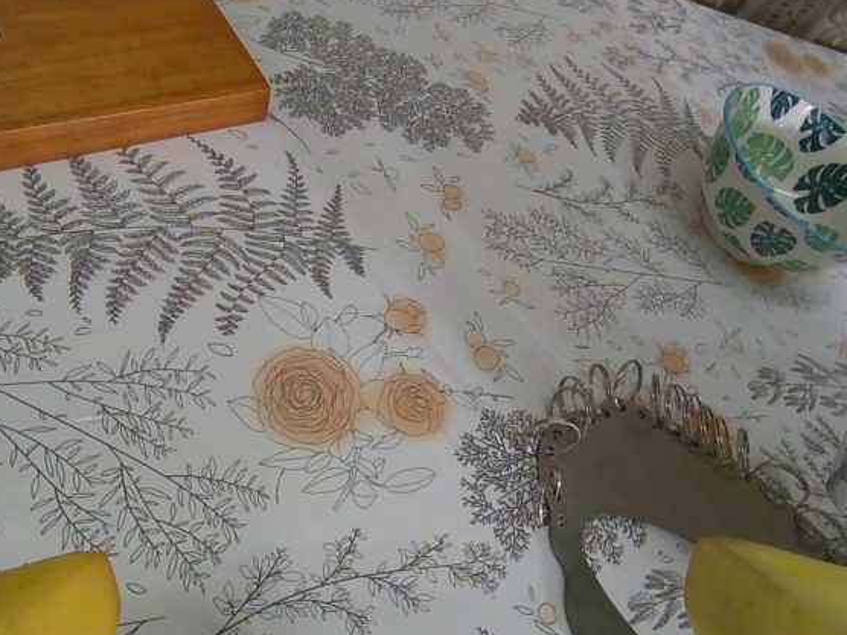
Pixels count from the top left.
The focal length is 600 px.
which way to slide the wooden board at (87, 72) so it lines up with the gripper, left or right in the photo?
Right
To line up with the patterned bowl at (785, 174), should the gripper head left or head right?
Right
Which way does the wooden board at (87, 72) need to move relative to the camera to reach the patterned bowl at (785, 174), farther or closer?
Farther
